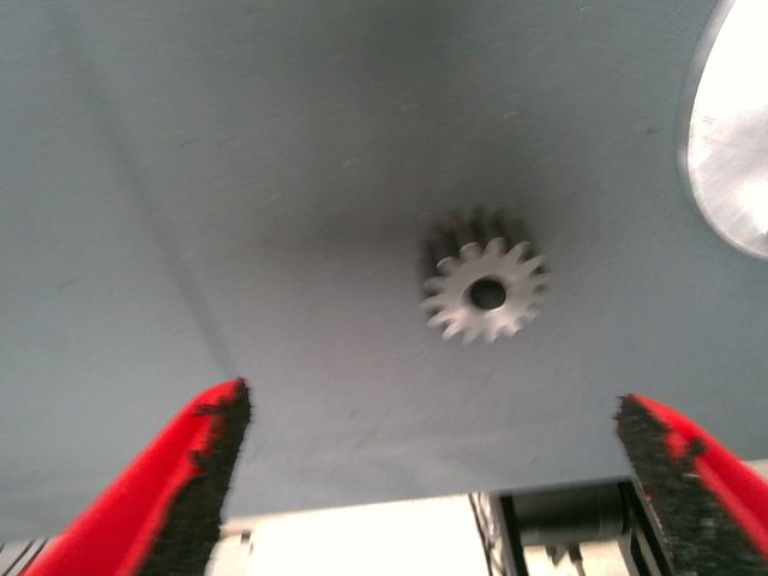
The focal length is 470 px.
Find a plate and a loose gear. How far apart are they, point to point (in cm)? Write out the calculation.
Plate: pixel (735, 144), depth ≈ 14.4 cm
Loose gear: pixel (484, 292), depth ≈ 15.4 cm
Offset across the image ≈ 8.9 cm
Depth offset = 15.4 − 14.4 = 1.0 cm
Total distance = √(offset across the image² + depth offset²) = √(8.9² + 1.0²) = 9.0 cm
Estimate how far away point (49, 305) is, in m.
0.17
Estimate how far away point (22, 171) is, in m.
0.14
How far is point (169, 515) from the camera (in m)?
0.06
